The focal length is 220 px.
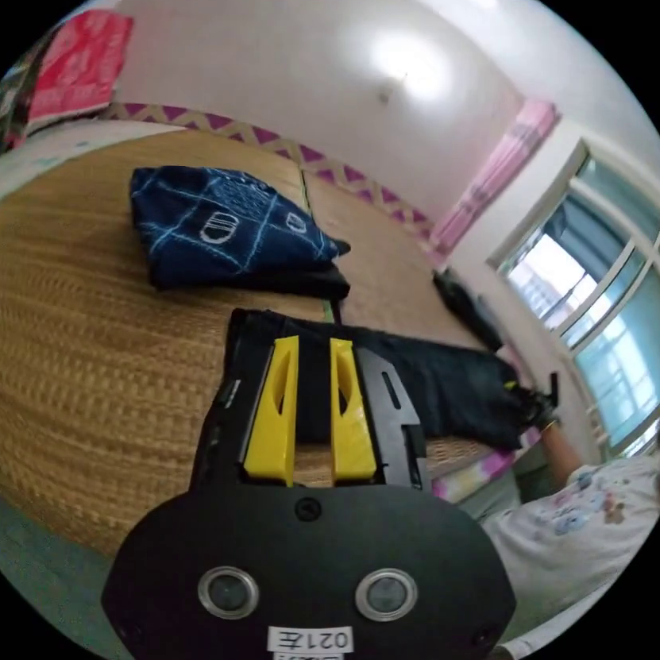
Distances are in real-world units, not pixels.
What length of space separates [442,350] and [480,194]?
2.02 m

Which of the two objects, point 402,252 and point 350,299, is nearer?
point 350,299

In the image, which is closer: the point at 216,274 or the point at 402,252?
the point at 216,274

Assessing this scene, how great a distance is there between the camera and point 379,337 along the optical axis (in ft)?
1.52

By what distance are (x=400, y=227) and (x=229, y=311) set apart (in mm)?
1830

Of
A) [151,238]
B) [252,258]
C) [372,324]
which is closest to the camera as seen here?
[151,238]

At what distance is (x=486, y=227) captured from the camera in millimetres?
1686

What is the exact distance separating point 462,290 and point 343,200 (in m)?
0.94

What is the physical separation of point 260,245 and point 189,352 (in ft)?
0.62

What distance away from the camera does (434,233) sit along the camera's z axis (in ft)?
6.70

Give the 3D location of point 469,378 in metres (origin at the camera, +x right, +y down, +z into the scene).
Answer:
(0.406, 0.137, 0.569)

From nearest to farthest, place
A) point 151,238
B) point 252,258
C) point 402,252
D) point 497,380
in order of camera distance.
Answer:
point 151,238
point 252,258
point 497,380
point 402,252

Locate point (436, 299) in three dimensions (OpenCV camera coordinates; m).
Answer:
(0.454, -0.133, 0.893)

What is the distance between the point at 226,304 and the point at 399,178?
219.7 centimetres

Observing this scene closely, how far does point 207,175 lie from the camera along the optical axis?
0.32 metres

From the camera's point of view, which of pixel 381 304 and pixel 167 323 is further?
pixel 381 304

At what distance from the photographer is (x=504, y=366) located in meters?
0.81

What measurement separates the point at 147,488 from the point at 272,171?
1.34 m

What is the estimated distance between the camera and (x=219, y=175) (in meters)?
0.35

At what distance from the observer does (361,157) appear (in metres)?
1.62

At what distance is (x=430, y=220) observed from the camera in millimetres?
2146

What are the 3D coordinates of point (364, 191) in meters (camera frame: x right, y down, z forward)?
(0.342, -1.304, 1.868)

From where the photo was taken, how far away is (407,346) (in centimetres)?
50.5
